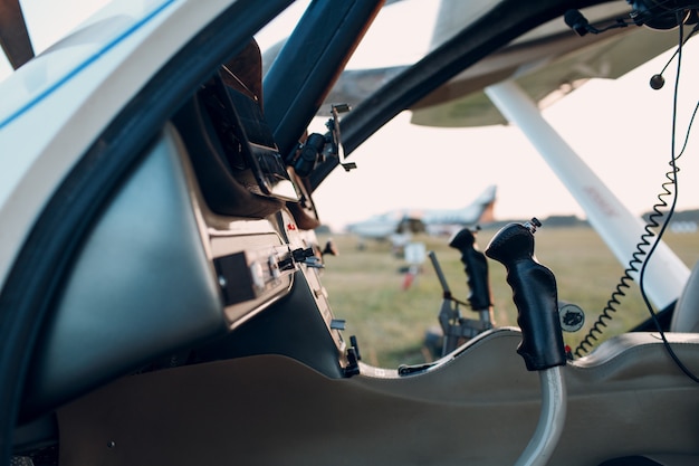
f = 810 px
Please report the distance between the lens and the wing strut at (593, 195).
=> 3685 millimeters
